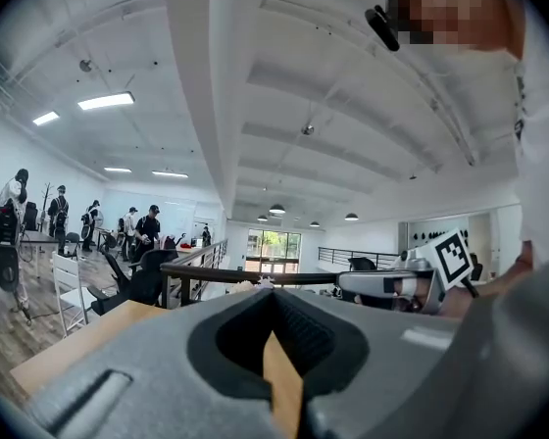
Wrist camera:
The camera sees the spot at column 324, row 189 at a depth of 5.91 meters.
Comparing the spot at column 355, row 126 and the spot at column 374, row 232, the smaller distance from the camera belongs to the spot at column 355, row 126.
Of the spot at column 382, row 139 and the spot at column 395, row 216, the more remote from the camera is the spot at column 395, row 216.
